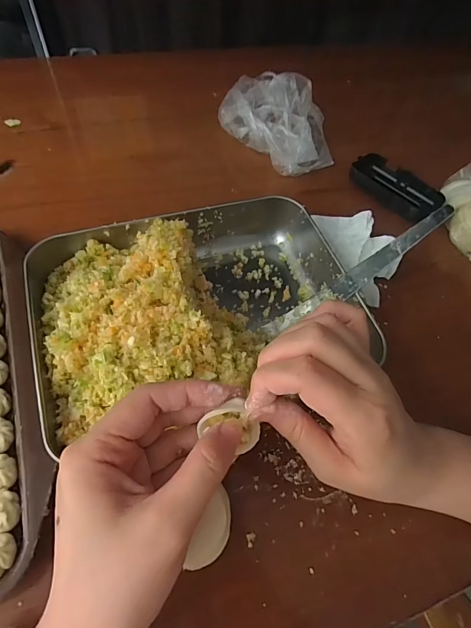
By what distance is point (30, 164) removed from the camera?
0.42 m

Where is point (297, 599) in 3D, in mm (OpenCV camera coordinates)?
(40, 185, 236)

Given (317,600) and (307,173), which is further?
(307,173)

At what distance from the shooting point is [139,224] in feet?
1.07

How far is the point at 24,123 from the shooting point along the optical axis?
46.1 centimetres

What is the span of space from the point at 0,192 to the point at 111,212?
0.12m

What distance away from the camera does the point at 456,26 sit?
1009 mm

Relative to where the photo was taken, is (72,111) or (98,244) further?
(72,111)

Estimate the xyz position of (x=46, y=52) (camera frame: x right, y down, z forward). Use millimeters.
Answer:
(-324, -447, 624)

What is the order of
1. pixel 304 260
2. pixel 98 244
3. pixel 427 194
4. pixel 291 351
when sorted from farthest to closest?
pixel 427 194 > pixel 304 260 > pixel 98 244 > pixel 291 351

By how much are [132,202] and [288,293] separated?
209mm

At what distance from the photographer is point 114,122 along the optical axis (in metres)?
0.48

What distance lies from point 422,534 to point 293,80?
0.50m

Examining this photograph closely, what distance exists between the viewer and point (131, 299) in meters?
0.26

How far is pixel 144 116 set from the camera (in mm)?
492

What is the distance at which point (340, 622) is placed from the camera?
0.761 ft

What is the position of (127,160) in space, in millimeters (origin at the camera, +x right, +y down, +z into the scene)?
(-133, -189, 449)

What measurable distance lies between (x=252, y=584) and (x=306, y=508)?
0.195 ft

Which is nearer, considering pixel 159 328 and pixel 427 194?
pixel 159 328

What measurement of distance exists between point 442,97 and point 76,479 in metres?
1.44

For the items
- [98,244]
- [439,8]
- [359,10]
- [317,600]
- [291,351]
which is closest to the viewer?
[291,351]

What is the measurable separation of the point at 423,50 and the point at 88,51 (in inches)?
39.14

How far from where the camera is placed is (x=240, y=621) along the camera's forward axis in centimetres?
22.6
